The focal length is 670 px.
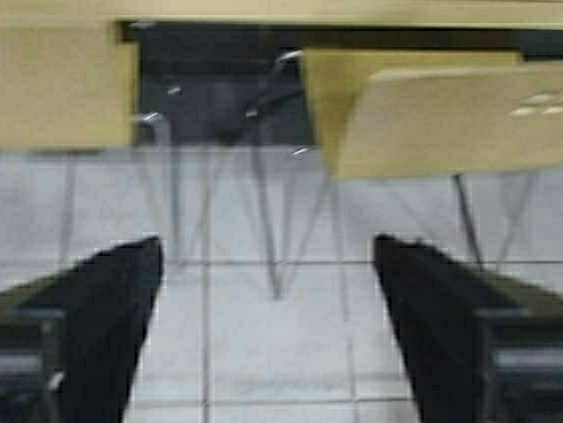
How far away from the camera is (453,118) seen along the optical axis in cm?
74.3

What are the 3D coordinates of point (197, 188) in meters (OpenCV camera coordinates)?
(-0.177, -0.048, 1.396)

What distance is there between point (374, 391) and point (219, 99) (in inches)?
27.66

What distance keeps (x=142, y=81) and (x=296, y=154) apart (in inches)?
15.05

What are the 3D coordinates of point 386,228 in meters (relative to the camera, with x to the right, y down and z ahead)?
(0.221, 0.036, 1.395)

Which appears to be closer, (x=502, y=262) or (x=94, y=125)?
(x=94, y=125)

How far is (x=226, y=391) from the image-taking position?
1233 mm

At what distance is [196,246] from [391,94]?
0.748 m

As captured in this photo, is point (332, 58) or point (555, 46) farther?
point (555, 46)

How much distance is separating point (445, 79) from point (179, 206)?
824mm

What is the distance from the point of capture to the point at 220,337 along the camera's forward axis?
1.273 meters

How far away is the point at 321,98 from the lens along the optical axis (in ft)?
3.568

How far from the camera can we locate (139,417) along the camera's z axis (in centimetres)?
120.3

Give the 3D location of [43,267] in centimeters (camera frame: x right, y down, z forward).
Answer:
(-47.0, 11.1, 130.8)

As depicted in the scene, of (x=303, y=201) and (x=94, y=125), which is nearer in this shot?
(x=94, y=125)

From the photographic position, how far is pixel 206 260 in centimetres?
133.3

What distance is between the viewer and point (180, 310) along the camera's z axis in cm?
128.8

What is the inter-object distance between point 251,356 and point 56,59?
71.9 cm

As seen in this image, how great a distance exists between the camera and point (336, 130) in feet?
3.437

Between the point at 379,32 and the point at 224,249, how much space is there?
518mm

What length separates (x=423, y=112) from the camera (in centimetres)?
72.4
